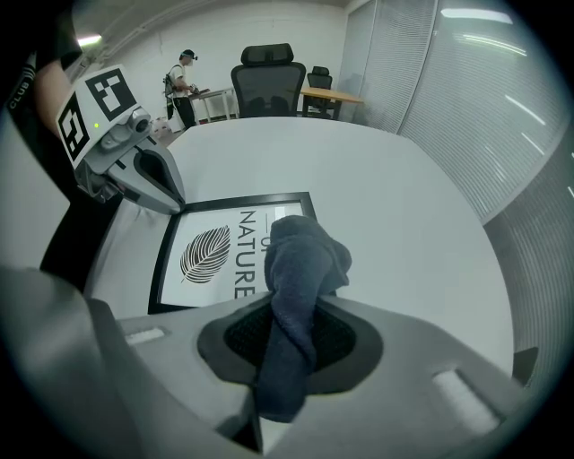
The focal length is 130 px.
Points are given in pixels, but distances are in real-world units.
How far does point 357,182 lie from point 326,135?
20.3 centimetres

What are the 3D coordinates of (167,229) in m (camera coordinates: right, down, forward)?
(-0.179, 0.005, 0.160)

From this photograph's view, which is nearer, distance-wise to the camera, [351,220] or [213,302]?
[213,302]

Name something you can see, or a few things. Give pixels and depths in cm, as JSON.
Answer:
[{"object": "cloth", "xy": [300, 269], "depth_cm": 9.2}]

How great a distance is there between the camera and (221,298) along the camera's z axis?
11.9 cm

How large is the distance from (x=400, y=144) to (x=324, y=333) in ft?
1.950

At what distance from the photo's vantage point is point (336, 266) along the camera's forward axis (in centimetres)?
10.9

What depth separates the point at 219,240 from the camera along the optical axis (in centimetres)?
15.4

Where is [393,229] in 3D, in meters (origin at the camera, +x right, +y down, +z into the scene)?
(0.153, 0.006, 0.171)

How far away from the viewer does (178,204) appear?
152 mm

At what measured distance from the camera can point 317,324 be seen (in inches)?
3.06

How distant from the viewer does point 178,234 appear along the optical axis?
15.6cm

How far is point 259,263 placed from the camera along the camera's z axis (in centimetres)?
14.1

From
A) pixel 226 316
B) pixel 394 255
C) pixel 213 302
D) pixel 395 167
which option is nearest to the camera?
pixel 226 316

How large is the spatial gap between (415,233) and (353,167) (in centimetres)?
16.8

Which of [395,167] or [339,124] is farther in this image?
[339,124]

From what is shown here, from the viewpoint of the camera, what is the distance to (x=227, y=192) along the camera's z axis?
0.657 ft

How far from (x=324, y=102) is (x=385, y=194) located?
234.5 cm
